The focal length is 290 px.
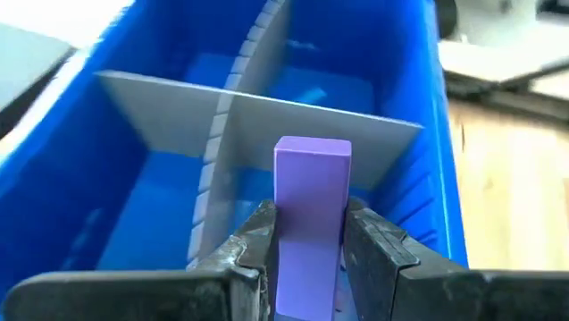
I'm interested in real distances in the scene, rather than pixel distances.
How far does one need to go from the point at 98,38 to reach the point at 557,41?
3.054 ft

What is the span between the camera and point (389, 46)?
0.496 meters

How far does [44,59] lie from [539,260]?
905 mm

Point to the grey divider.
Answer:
(258, 116)

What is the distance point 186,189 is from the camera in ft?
1.453

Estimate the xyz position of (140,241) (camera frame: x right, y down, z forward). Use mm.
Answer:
(-201, 114, 402)

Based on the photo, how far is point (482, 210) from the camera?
473 mm

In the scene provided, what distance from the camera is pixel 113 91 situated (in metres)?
0.358

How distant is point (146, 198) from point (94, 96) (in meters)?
0.165

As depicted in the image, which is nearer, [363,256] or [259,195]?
[363,256]

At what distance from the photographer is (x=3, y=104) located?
0.476 meters

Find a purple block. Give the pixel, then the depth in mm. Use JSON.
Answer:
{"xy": [310, 201], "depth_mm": 95}

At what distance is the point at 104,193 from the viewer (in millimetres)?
381

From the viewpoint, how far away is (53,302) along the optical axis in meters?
0.036

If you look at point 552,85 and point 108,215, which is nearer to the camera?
point 108,215

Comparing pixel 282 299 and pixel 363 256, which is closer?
pixel 363 256

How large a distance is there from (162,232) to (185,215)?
0.126 feet

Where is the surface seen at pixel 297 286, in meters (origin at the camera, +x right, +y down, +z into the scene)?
(0.005, 0.047, 0.107)

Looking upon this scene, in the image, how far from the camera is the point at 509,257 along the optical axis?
0.435 metres
